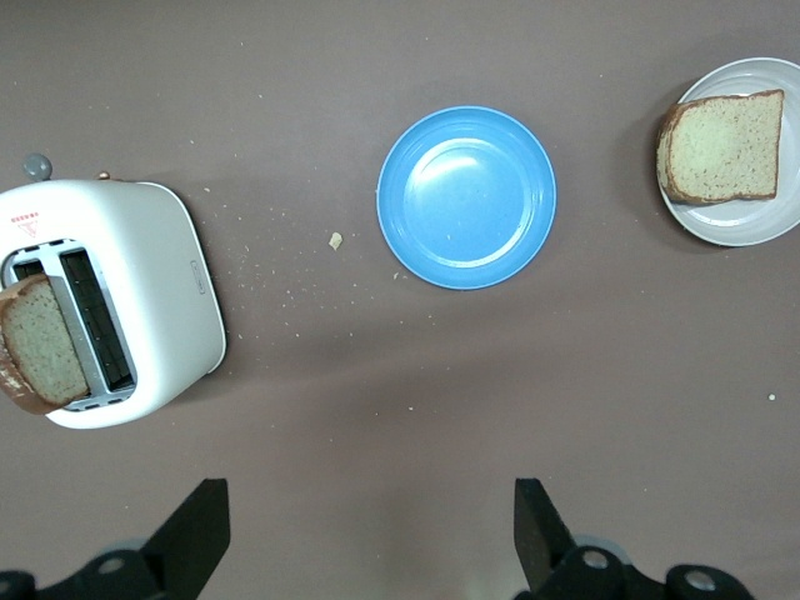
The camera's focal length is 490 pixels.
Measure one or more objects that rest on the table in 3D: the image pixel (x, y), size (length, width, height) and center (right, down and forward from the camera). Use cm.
- blue plate: [466, 196], [19.5, 19.4, 1.8], [7.5, -11.3, 55.1] cm

